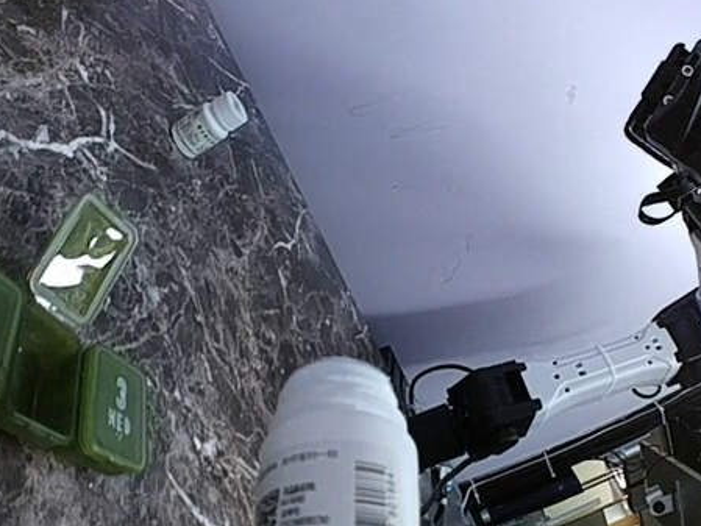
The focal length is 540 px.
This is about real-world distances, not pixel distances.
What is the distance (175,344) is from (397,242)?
0.524m

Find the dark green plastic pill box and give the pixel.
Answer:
(21, 345)

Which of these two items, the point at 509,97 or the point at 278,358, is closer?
the point at 278,358

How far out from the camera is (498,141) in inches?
27.75

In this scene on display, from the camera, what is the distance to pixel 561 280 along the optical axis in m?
0.737

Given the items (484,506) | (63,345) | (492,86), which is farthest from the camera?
(484,506)

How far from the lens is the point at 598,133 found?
0.685 metres

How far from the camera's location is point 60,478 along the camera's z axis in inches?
5.82

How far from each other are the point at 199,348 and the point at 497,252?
0.550 m

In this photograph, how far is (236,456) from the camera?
26.1 centimetres

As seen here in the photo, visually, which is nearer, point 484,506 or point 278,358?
point 278,358

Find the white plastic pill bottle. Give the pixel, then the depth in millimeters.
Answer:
(338, 501), 81 millimeters

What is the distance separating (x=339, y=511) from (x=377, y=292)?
0.692 metres

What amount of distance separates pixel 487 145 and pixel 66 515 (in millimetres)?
676

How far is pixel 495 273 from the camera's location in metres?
0.746

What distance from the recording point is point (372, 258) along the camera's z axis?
0.760 meters

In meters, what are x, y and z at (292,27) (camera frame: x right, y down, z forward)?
(-0.078, -0.330, 0.698)

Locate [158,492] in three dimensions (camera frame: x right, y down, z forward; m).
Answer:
(-0.076, 0.092, 0.191)

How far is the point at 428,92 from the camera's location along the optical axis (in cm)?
70.1
